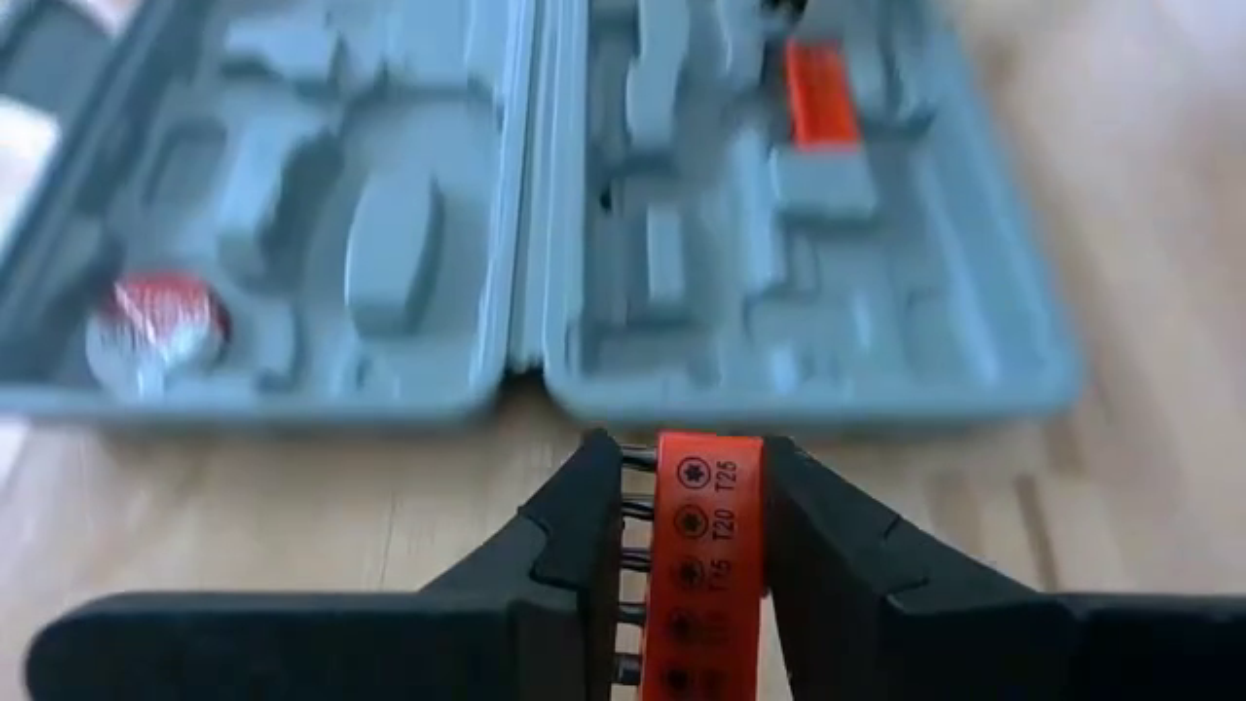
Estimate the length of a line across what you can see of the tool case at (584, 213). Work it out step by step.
Actual span ≈ 27.2 cm
Edges: (22, 213), (1028, 213)
Span in pixels = 1028 - 22 = 1006 px
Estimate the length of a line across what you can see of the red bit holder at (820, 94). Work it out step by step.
Actual span ≈ 2.0 cm
Edges: (788, 99), (850, 90)
Span in pixels = sqrt((850 - 788)^2 + (99 - 90)^2) = 63 px
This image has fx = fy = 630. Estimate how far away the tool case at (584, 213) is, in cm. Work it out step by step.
Depth = focal length * actual span / span in pixels = 630 * 27.2 / 1006 = 17.0 cm
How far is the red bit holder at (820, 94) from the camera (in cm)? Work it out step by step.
Depth = focal length * actual span / span in pixels = 630 * 2.0 / 63 = 20.0 cm
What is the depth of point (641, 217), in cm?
18.6
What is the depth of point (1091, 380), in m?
0.172
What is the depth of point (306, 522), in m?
0.148
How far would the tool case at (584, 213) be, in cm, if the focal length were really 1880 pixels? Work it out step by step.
Depth = focal length * actual span / span in pixels = 1880 * 27.2 / 1006 = 50.8 cm
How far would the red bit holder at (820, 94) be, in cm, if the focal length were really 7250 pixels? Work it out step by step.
Depth = focal length * actual span / span in pixels = 7250 * 2.0 / 63 = 230.2 cm
